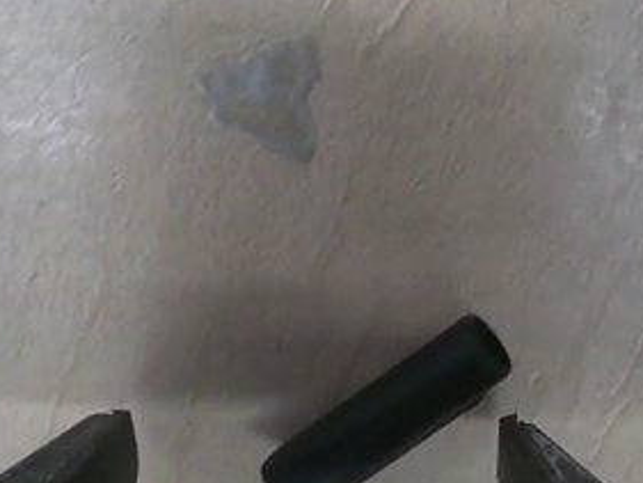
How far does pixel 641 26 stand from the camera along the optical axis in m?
0.126

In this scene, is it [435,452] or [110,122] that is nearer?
[110,122]

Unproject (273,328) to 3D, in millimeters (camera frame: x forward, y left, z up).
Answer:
(151, 7, -13)

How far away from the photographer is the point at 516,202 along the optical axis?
139 millimetres

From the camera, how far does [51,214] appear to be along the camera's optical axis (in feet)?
0.471

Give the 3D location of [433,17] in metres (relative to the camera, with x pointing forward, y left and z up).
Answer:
(0.127, -0.015, 0.029)

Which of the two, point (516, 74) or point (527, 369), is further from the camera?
point (527, 369)

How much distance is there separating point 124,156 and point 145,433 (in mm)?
49

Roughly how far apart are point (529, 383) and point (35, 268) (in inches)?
3.06

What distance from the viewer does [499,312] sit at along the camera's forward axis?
0.147 meters

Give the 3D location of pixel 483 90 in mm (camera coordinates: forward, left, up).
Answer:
(131, -22, 20)

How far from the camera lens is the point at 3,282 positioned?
15.0 centimetres

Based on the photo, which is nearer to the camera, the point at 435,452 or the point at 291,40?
the point at 291,40

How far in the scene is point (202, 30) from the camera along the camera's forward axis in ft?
0.426

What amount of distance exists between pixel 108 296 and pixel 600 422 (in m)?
0.080

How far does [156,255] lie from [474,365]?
0.165 feet

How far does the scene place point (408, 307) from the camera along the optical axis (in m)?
0.148

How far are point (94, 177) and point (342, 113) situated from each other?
1.43 inches

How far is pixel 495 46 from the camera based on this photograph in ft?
0.421

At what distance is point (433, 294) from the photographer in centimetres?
14.7
